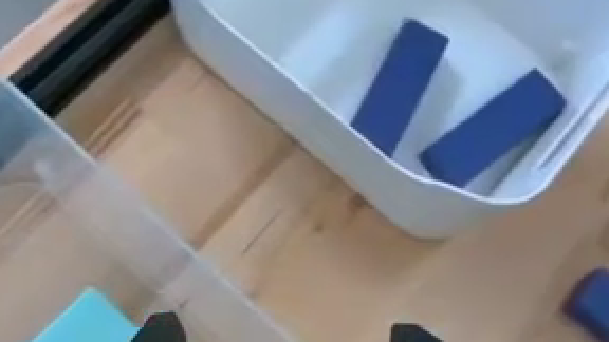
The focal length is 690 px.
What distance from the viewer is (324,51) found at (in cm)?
35.4

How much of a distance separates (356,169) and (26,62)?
15.7cm

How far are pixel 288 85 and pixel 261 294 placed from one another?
0.308 feet

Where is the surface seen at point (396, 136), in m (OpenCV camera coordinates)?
(0.043, -0.016, 0.327)

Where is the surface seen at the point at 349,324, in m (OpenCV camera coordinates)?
(0.020, 0.070, 0.308)

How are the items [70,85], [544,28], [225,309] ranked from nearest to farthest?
1. [225,309]
2. [70,85]
3. [544,28]

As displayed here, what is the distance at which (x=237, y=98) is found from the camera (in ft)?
1.123

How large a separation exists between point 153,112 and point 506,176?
0.572 feet

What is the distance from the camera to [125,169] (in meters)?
0.321

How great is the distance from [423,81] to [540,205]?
0.276ft

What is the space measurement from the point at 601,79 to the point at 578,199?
0.197ft

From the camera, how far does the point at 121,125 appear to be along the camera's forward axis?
32.9 cm

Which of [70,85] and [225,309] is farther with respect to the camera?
[70,85]

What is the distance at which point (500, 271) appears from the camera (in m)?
0.326

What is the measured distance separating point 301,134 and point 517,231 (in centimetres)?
11.5

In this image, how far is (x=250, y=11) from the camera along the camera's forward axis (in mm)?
357

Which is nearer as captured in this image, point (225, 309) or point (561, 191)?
point (225, 309)

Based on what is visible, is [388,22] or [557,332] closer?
[557,332]

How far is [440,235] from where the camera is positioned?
1.038 feet

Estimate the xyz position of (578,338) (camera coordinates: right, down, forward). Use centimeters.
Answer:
(12.8, 7.9, 31.8)

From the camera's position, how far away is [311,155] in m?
0.336

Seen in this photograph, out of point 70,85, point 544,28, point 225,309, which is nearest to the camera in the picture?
point 225,309

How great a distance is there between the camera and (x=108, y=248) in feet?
1.005
